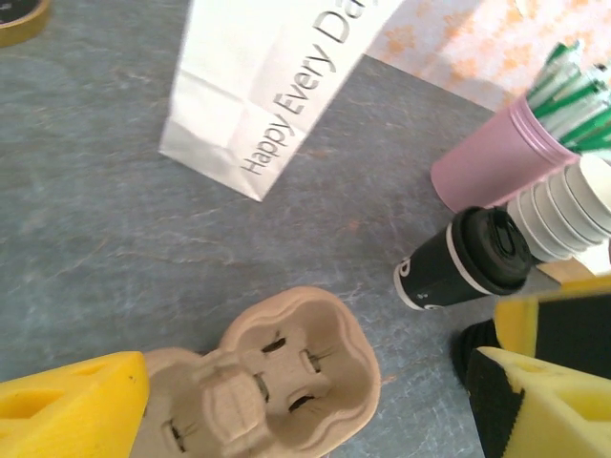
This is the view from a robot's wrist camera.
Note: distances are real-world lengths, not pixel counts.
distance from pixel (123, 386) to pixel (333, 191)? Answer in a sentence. A straight line from pixel (123, 386) to pixel (333, 191) would be 38.0 cm long.
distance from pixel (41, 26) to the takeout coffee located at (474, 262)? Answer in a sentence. A straight line from pixel (41, 26) to the takeout coffee located at (474, 262) would be 46.3 cm long.
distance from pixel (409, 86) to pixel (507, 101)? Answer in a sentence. A straight line from pixel (409, 86) to pixel (507, 101) would be 25.6 cm long.
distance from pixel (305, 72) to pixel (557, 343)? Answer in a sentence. A straight line from pixel (305, 72) to pixel (557, 343) would be 21.5 cm long.
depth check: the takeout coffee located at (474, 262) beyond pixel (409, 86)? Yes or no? No.
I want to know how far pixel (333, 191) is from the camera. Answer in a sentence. Relative to the camera, pixel (333, 191) sits at a depth of 44.7 cm.
